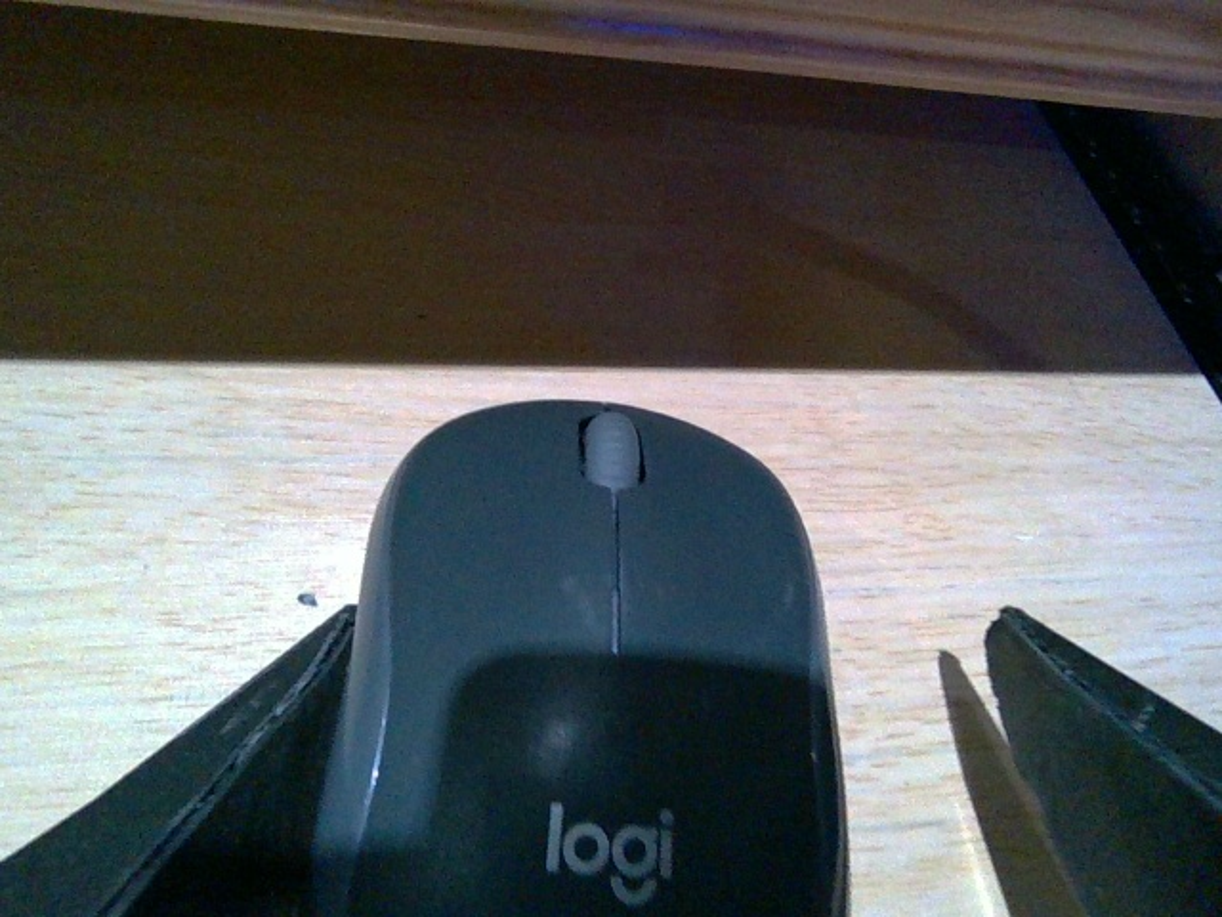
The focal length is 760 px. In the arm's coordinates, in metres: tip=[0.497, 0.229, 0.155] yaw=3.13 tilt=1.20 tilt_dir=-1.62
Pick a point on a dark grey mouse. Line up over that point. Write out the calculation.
Dark grey mouse: pixel (590, 652)
Spot straight below the gripper: (671, 638)
Offset right in the image ≈ -0.012 m
Offset up in the image ≈ -0.010 m
Image right, in the arm's axes = (cos(yaw), sin(yaw)) = (cos(3.13), sin(3.13)) = (-1.000, 0.012)
Image up, in the arm's axes = (-sin(yaw), cos(yaw)) = (-0.012, -1.000)
Move = offset right × image right + offset up × image up = -0.012 × (-1.000, 0.012) + (-0.010) × (-0.012, -1.000) = (0.012, 0.010) m
Goal = tip + move = (0.497, 0.229) + (0.012, 0.010) = (0.509, 0.239) m
Length of the move = √(0.012² + 0.010²) = 0.016 m
Lined up before moving (within 0.02 m)? 0.016 < 0.02, so yes
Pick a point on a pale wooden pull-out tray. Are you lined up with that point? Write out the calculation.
Pale wooden pull-out tray: pixel (170, 478)
Spot straight below the gripper: (671, 638)
Offset right in the image ≈ -0.073 m
Offset up in the image ≈ 0.023 m
Image right, in the arm's axes = (cos(yaw), sin(yaw)) = (cos(3.13), sin(3.13)) = (-1.000, 0.012)
Image up, in the arm's axes = (-sin(yaw), cos(yaw)) = (-0.012, -1.000)
Move = offset right × image right + offset up × image up = -0.073 × (-1.000, 0.012) + 0.023 × (-0.012, -1.000) = (0.073, -0.024) m
Goal = tip + move = (0.497, 0.229) + (0.073, -0.024) = (0.570, 0.205) m
Length of the move = √(0.073² + (-0.024)²) = 0.077 m
Lined up (within 0.02 m)? 0.077 ≥ 0.02, so no
